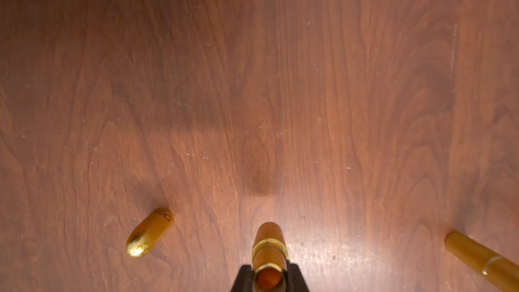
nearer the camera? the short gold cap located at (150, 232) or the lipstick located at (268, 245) the lipstick
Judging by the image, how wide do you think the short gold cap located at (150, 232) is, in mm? 18 millimeters
